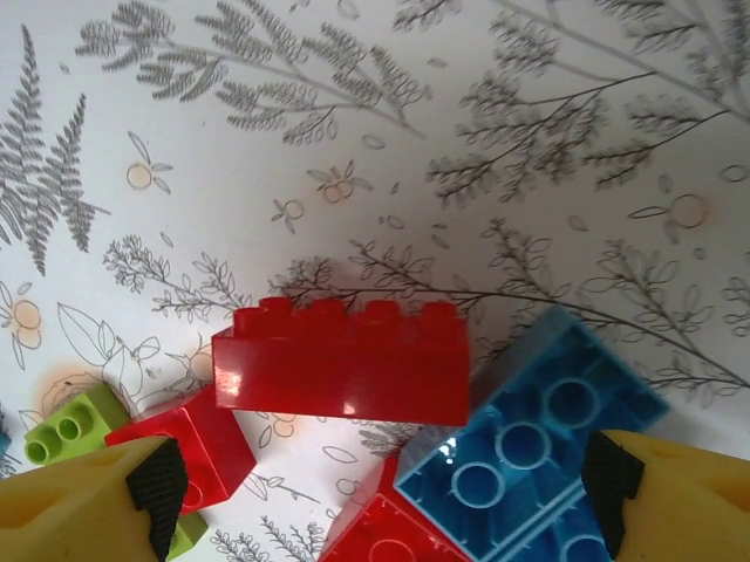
The axial distance from the jaws to the blue lego at (498,477) is 0.6 inches.
The gripper is lined up with the blue lego at (498,477) once it moves 1.2 inches to the right and 0.9 inches down.
